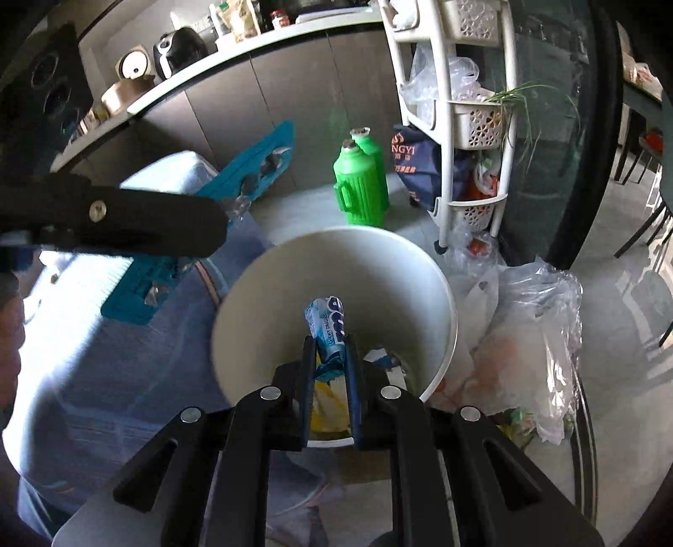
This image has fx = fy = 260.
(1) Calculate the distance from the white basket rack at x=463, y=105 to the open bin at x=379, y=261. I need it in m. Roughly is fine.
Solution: approximately 0.48m
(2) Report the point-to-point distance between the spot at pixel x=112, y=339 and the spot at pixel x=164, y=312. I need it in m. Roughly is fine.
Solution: approximately 0.05m
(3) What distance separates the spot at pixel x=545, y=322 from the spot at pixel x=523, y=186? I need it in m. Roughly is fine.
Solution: approximately 0.38m
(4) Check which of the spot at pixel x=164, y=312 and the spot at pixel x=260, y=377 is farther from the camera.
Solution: the spot at pixel x=260, y=377
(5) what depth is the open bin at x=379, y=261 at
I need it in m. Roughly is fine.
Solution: approximately 0.26m
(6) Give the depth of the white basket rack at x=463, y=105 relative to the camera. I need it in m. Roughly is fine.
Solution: approximately 0.42m
